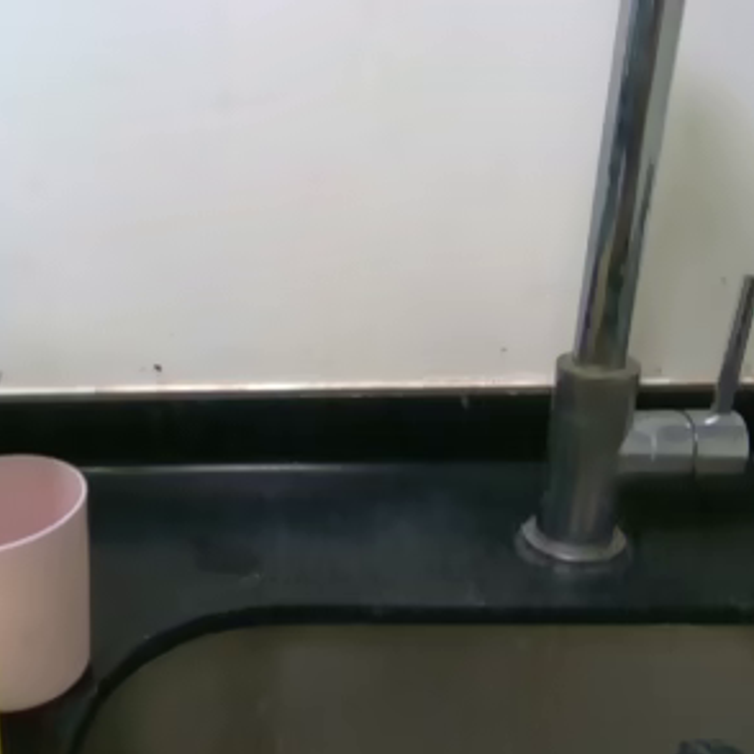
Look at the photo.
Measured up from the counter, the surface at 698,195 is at 15 centimeters.
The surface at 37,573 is 7 centimeters above the counter.
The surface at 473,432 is 2 centimeters above the counter.
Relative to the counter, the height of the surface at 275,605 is 0 centimeters.
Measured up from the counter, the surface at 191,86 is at 22 centimeters.
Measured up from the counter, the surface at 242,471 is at 0 centimeters.
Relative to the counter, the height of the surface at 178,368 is 6 centimeters.
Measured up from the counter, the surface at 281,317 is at 9 centimeters.
